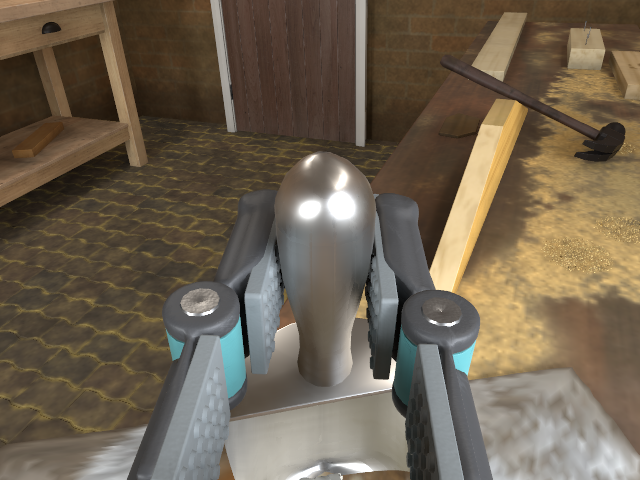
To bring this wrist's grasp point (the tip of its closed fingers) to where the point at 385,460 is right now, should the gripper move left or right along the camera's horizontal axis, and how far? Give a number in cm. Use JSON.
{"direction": "right", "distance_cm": 3.1}

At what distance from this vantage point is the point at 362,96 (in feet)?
9.376

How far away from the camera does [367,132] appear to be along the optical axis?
3.082m

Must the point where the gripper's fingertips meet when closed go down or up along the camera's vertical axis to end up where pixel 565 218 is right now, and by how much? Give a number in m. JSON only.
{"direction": "up", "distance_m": 0.031}

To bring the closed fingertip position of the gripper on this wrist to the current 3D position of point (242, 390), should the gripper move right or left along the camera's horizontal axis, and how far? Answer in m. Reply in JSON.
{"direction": "left", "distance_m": 0.018}

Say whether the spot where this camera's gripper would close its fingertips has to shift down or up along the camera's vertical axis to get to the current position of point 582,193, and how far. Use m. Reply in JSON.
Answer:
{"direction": "up", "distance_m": 0.065}

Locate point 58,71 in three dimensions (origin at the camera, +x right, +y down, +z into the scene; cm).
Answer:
(-140.6, -90.6, 282.6)

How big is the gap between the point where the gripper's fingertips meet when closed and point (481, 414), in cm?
29.2

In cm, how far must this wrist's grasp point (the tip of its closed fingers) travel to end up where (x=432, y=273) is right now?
37.5

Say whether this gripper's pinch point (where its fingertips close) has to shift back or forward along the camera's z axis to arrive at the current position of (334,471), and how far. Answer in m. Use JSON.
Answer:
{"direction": "forward", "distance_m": 0.141}

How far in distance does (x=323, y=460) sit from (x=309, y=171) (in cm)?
21.7

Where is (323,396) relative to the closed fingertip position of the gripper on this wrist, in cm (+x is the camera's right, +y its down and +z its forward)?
(0.0, 4.4, 2.9)

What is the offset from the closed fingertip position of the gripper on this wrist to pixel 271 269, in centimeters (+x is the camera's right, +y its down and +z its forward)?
(-1.2, 0.1, -2.0)

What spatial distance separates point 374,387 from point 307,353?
1.08 inches

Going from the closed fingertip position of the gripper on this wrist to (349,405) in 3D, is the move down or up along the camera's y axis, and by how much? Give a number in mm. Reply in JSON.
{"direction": "down", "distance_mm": 66}

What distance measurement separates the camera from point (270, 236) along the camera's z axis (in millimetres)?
124

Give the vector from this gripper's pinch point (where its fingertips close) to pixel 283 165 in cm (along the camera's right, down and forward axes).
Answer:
(-19.7, -40.4, 267.8)

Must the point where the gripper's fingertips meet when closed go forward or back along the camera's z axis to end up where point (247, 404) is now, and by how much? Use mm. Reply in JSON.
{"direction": "forward", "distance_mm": 28}

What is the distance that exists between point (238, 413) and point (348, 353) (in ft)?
0.127

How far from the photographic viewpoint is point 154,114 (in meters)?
3.604
